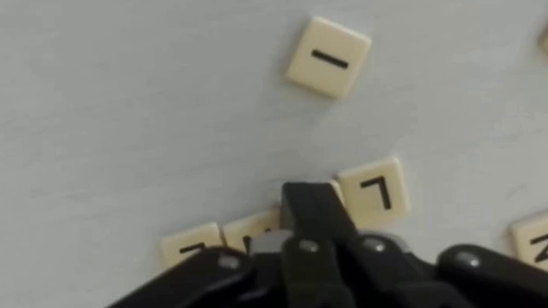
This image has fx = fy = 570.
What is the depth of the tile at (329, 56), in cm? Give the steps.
True span ≈ 1.9 cm
Edge pixels: (315, 91), (342, 26)
Span in the image = √((342 - 315)² + (91 - 26)²) = 70 px
Distance = focal length × true span / span in the image = 570 × 1.9 / 70 = 15.5 cm
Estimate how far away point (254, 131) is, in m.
0.167
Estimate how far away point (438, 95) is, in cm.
16.6
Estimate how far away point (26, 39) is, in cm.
15.6
